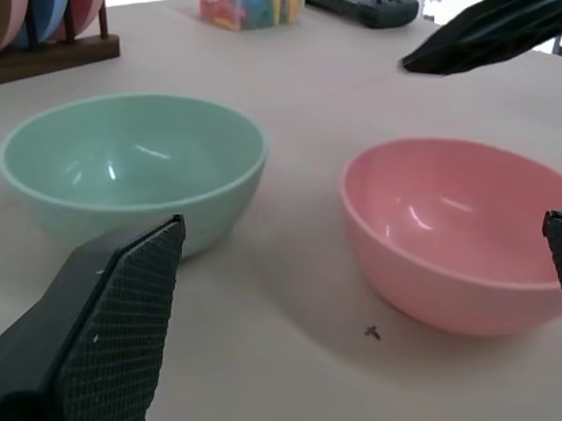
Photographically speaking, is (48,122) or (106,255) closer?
(106,255)

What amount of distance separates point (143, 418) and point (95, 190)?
0.869 ft

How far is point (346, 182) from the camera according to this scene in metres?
0.272

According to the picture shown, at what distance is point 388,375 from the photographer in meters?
0.230

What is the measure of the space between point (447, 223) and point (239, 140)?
13.4 cm

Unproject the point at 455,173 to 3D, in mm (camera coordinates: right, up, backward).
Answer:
(105, 22, -316)

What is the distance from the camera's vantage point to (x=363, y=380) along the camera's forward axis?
8.97 inches

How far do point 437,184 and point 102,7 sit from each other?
1.326 feet

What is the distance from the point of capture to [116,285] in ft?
0.242

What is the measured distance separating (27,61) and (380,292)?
16.53 inches

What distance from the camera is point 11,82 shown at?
506 millimetres

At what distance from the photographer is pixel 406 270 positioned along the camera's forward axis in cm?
22.7

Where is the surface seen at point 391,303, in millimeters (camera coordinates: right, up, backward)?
(54, -45, -261)

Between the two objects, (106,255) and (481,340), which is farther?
(481,340)

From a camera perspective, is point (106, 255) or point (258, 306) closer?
point (106, 255)

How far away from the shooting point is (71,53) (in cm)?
54.0

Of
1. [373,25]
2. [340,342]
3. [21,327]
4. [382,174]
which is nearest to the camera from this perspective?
[21,327]

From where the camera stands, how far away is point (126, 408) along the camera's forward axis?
0.252 ft

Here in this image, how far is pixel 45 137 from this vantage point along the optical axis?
32.1cm

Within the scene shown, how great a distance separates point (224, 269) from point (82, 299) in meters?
0.216

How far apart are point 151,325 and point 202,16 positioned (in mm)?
694

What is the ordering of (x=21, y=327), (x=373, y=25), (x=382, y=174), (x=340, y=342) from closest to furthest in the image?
(x=21, y=327), (x=340, y=342), (x=382, y=174), (x=373, y=25)

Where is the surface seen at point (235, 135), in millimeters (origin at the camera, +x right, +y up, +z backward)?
(-26, 45, -320)
